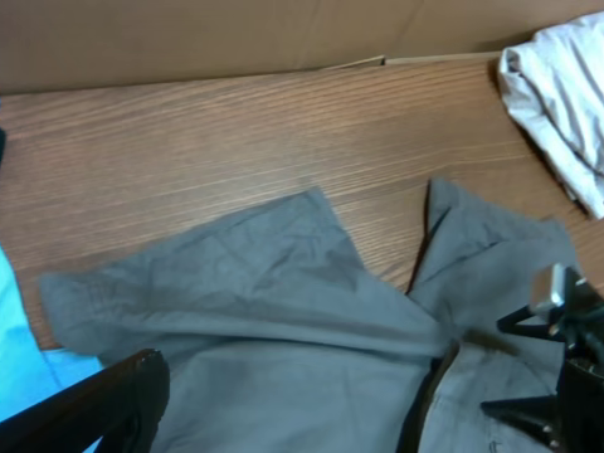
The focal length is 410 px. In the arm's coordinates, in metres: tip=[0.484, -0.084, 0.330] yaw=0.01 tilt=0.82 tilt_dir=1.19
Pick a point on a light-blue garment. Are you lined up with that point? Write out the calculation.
Light-blue garment: pixel (13, 375)
Spot straight below the gripper: (232, 352)
Error right in the image ~ -0.167 m
Error up in the image ~ -0.019 m
Image right, in the arm's axes = (cos(yaw), sin(yaw)) = (cos(0.01), sin(0.01)) = (1.000, 0.010)
Image up, in the arm's axes = (-sin(yaw), cos(yaw)) = (-0.010, 1.000)
Move = error right * image right + error up * image up = -0.167 * (1.000, 0.010) + (-0.019) * (-0.010, 1.000) = (-0.167, -0.021) m
New position = tip + move = (0.484, -0.084) + (-0.167, -0.021) = (0.317, -0.105) m
Distance to move = sqrt((-0.167)**2 + (-0.021)**2) = 0.168 m
Lined up (within 0.02 m)? 0.168 >= 0.02, so no
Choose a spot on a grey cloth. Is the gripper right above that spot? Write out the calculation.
Grey cloth: pixel (297, 345)
Spot straight below the gripper: (232, 352)
Error right in the image ~ 0.064 m
Error up in the image ~ 0.006 m
Image right, in the arm's axes = (cos(yaw), sin(yaw)) = (cos(0.01), sin(0.01)) = (1.000, 0.010)
Image up, in the arm's axes = (-sin(yaw), cos(yaw)) = (-0.010, 1.000)
Move = error right * image right + error up * image up = 0.064 * (1.000, 0.010) + 0.006 * (-0.010, 1.000) = (0.064, 0.007) m
New position = tip + move = (0.484, -0.084) + (0.064, 0.007) = (0.548, -0.077) m
Distance to move = sqrt(0.064**2 + 0.007**2) = 0.064 m
Lined up (within 0.02 m)? 0.064 >= 0.02, so no
